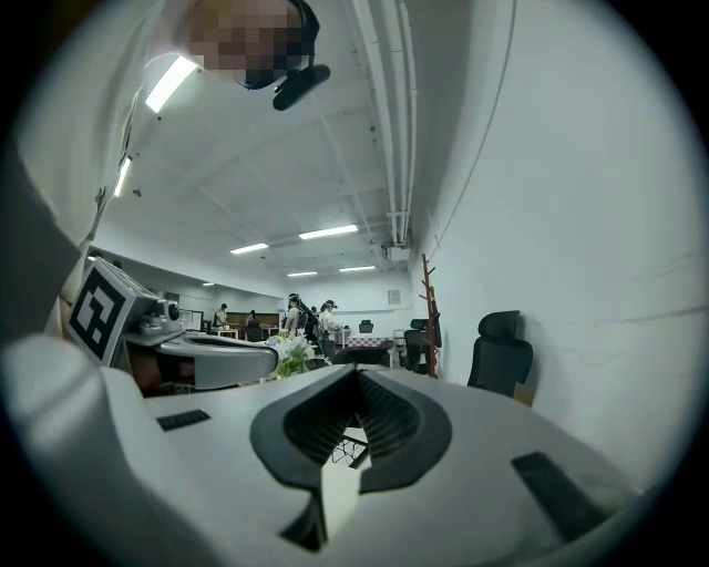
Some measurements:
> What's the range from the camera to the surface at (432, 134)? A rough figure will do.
147 centimeters
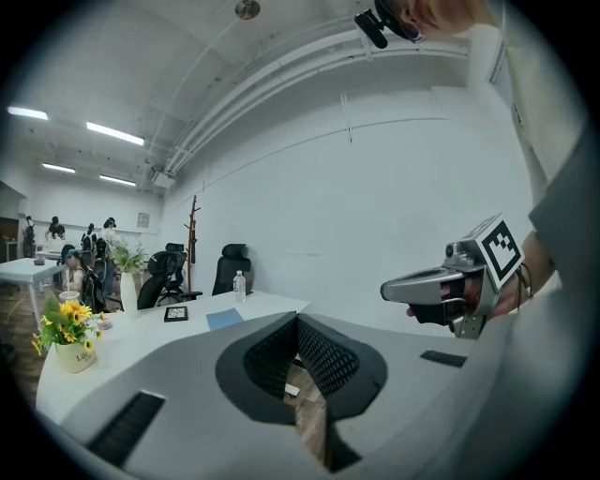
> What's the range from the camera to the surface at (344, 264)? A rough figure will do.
95 centimeters
